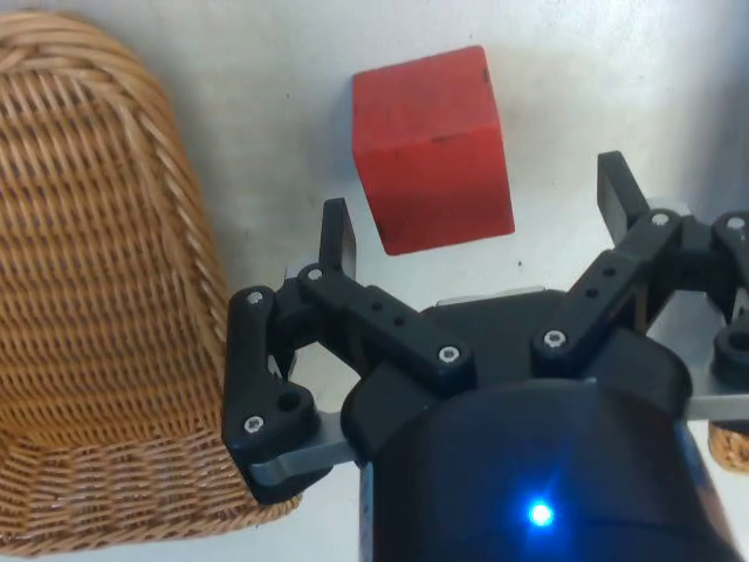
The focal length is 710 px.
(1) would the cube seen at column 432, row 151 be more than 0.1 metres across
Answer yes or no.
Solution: no
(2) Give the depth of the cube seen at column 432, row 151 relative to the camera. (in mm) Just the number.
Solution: 234
